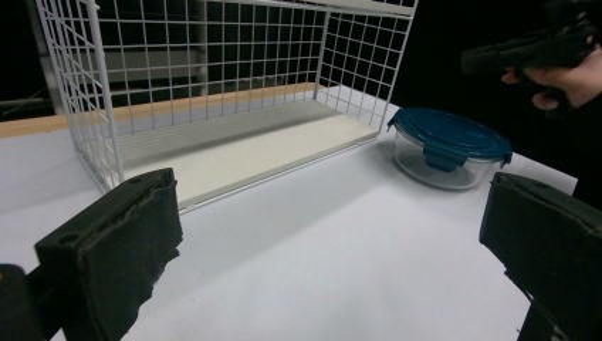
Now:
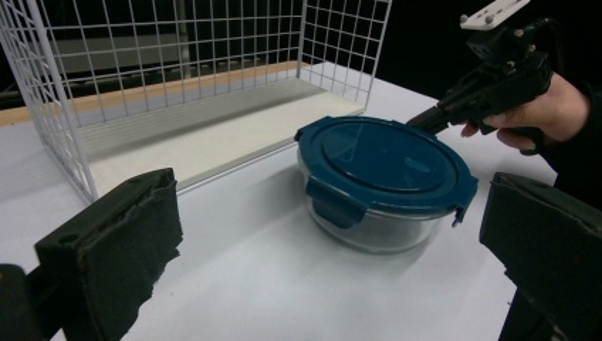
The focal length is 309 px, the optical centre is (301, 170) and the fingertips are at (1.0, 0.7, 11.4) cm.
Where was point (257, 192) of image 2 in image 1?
[275, 207]
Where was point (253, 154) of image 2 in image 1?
[271, 171]
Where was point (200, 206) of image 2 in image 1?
[220, 219]
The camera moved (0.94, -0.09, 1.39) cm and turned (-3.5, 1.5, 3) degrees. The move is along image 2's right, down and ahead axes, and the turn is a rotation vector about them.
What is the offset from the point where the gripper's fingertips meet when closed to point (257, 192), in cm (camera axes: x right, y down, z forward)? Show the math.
Match in image 1: (275, 207)
Lens distortion: small
Corrected for the turn = (275, 207) rotated by (3.5, -1.5, -3) degrees = (268, 190)
Shift in x = 268 - 257 = 11 px
Pixels from centre = 268 - 301 = -33 px
Depth = (focal length * move right - pixels from centre * move ahead) / shift = (309 * 0.94 - (-33) * 1.39) / 11 = (290.46 - (-45.87)) / 11 = 336.33 / 11 = 30.6 cm
Right of the camera = (x - centre x) * depth / focal length = (257 - 301) * 30.6 / 309 = -4.4 cm
Down from the camera = (y - centre y) * depth / focal length = (192 - 170) * 30.6 / 309 = 2.2 cm
From the fingertips = (right, down, depth) - fingertips = (-4.4, 2.2, 30.6) - (1.0, 0.7, 11.4) = (-5.4, 1.5, 19.2) cm
Is that point where the fingertips would close? no
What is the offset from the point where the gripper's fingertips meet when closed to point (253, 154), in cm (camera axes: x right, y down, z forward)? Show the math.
Match in image 1: (271, 171)
Lens distortion: small
Corrected for the turn = (271, 171) rotated by (3.5, -1.5, -3) degrees = (262, 154)
Shift in x = 262 - 253 = 9 px, too small to triangulate
Depth: about 35.1 cm
Right of the camera = (x - centre x) * depth / focal length = (253 - 301) * 35.1 / 309 = -5.5 cm
Down from the camera = (y - centre y) * depth / focal length = (154 - 170) * 35.1 / 309 = -1.8 cm
From the fingertips = (right, down, depth) - fingertips = (-5.5, -1.8, 35.1) - (1.0, 0.7, 11.4) = (-6.5, -2.5, 23.7) cm
Is that point where the fingertips would close? no
